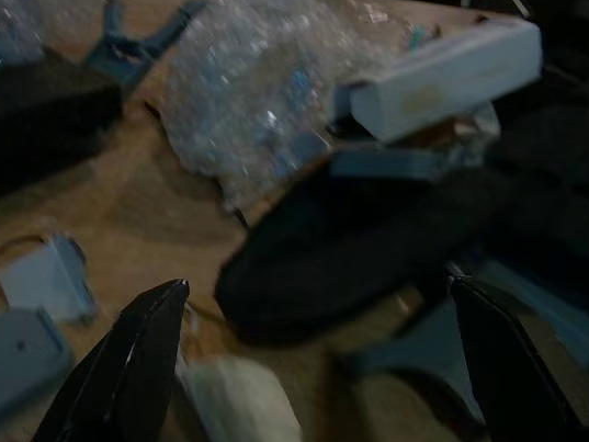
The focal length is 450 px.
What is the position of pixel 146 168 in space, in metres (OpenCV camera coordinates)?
(-0.077, -0.027, 0.232)

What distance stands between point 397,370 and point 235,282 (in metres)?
0.068

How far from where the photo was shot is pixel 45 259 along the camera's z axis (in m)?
0.171

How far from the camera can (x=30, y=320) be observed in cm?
14.6

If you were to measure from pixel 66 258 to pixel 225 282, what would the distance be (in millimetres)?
62

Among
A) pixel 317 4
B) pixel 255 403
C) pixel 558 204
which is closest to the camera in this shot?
pixel 255 403

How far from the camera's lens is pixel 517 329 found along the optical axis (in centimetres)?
8.0

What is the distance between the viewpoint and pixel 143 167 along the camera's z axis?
233 millimetres

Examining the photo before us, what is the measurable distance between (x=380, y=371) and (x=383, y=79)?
0.112m

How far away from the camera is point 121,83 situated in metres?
0.226

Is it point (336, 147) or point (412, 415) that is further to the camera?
point (336, 147)

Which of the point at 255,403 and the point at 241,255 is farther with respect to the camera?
the point at 241,255

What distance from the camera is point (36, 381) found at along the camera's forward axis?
0.131 m

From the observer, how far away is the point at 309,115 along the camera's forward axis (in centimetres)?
20.9

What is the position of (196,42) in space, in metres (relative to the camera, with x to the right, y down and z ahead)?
(-0.047, -0.085, 0.215)

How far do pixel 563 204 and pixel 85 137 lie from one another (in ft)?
0.672

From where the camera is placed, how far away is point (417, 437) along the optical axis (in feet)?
0.453

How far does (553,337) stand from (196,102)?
0.179 metres

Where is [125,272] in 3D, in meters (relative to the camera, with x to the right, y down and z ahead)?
(-0.069, 0.021, 0.182)

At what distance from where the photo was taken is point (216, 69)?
212 mm

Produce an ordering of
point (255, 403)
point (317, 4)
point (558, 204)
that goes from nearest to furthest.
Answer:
point (255, 403) < point (558, 204) < point (317, 4)

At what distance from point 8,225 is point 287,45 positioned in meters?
0.147

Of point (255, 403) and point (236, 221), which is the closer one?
point (255, 403)
